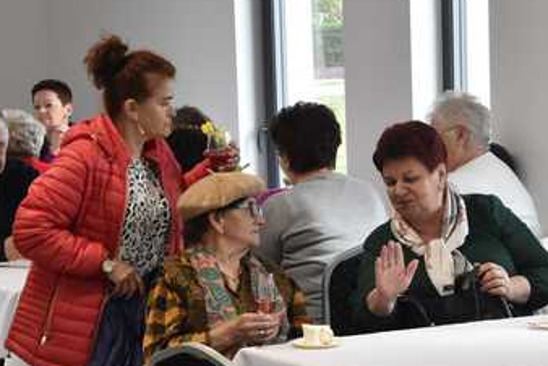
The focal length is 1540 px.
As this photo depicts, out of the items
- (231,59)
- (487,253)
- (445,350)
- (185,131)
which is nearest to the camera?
(445,350)

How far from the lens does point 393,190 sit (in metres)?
4.15

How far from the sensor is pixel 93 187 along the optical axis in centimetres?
426

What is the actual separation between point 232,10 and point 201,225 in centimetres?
467

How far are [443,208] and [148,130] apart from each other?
2.79 feet

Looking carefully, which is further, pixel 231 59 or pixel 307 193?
pixel 231 59

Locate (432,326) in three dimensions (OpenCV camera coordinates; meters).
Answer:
(0.42, 0.38, 4.08)

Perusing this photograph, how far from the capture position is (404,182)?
162 inches

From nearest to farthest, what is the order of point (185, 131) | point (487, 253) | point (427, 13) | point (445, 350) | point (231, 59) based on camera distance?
1. point (445, 350)
2. point (487, 253)
3. point (185, 131)
4. point (427, 13)
5. point (231, 59)

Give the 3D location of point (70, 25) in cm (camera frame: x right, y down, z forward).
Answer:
(-133, -103, 1029)

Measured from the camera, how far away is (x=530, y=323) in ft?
12.8

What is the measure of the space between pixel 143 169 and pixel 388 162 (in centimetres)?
71

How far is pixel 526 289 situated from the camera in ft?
13.6

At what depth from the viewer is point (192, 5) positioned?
8.84 meters

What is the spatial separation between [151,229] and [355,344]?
36.3 inches

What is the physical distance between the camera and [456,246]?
4.14m

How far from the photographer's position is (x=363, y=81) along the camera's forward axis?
750cm

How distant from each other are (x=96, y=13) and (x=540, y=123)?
421 cm

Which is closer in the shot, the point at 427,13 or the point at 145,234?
the point at 145,234

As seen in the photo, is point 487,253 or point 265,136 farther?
point 265,136

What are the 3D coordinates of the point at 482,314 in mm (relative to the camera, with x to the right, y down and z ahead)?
(561, 356, 4134)

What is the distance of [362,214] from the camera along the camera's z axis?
15.8 feet

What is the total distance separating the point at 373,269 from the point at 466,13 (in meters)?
3.30
